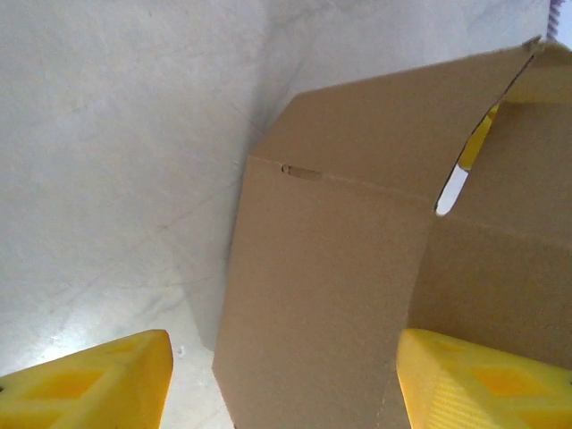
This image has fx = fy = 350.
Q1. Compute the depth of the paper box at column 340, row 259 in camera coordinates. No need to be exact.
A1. approximately 124 millimeters

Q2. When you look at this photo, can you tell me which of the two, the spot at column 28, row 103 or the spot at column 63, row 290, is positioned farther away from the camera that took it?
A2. the spot at column 63, row 290

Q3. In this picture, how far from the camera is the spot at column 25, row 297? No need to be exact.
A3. approximately 183 millimeters

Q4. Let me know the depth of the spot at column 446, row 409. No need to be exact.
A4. approximately 68 millimeters

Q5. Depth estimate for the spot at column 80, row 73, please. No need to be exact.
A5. approximately 176 millimeters

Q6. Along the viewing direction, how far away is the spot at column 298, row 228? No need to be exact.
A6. approximately 155 millimeters

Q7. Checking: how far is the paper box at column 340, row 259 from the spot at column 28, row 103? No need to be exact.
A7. approximately 163 millimeters

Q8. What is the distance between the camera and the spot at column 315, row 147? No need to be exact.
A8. approximately 161 millimeters

